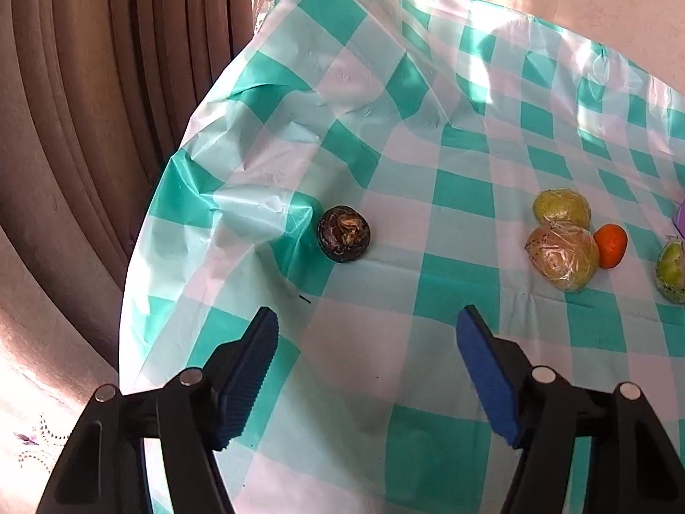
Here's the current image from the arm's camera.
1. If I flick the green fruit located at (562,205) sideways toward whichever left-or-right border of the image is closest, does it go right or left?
right
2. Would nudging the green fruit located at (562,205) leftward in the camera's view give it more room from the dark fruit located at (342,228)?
no
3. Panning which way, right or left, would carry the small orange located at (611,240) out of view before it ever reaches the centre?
left
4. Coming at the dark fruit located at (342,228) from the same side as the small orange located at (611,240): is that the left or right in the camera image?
right
